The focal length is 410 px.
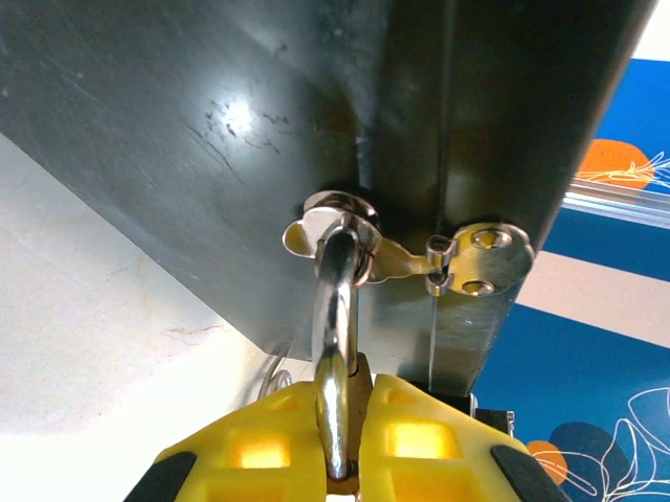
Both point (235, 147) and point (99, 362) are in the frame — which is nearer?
point (235, 147)

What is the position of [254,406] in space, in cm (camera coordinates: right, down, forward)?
(-1.5, 3.0, 7.9)

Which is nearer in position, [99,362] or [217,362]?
[99,362]

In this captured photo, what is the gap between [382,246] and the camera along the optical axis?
7.4 centimetres

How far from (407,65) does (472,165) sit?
17 millimetres

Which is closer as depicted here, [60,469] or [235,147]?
[235,147]

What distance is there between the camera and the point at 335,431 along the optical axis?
0.06 m

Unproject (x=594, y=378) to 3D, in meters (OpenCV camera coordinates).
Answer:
(0.401, 0.198, 0.633)

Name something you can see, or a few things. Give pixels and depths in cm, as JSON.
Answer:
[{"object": "small hinged clasp", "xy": [476, 254], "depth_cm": 7.1}]

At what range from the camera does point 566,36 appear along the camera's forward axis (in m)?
0.04

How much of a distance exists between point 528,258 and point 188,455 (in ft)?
0.21

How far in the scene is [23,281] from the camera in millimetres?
106

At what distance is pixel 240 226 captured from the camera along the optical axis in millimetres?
91

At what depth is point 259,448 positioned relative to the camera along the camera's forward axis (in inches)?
2.71

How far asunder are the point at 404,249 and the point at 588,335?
72.1 cm

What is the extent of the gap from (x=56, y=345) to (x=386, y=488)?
0.11 metres

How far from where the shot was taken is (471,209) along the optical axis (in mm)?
64

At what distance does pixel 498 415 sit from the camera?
0.21m
